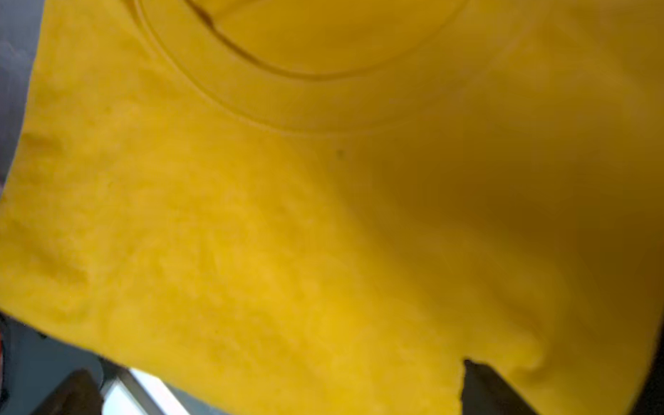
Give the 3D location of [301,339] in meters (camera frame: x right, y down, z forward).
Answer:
(-0.014, 0.047, 0.198)

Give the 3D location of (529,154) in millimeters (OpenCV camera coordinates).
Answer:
(68, -19, 176)

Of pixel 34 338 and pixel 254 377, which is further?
pixel 34 338

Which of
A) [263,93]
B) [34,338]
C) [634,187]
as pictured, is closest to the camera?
[634,187]

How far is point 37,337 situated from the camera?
23.5 cm

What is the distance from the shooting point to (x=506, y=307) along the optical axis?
0.589 feet

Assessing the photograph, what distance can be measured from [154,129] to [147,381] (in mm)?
112

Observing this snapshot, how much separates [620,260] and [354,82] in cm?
10.5

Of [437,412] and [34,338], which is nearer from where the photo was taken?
[437,412]

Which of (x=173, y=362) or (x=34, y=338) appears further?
(x=34, y=338)

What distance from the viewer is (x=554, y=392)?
0.174 meters

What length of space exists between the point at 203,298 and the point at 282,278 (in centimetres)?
3.7

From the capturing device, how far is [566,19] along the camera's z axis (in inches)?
6.65

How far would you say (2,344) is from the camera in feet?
0.790

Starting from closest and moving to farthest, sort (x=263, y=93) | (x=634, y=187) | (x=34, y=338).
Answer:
(x=634, y=187) → (x=263, y=93) → (x=34, y=338)

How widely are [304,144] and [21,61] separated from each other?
17.3 cm

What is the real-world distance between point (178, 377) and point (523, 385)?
0.440 ft

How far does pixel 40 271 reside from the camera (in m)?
0.218

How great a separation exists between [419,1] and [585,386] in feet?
0.435

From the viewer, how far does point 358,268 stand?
18.9cm

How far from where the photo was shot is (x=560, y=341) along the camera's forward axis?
175 mm

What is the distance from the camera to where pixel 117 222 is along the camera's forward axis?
212mm

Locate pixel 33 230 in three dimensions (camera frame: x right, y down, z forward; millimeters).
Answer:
(-144, 11, 219)
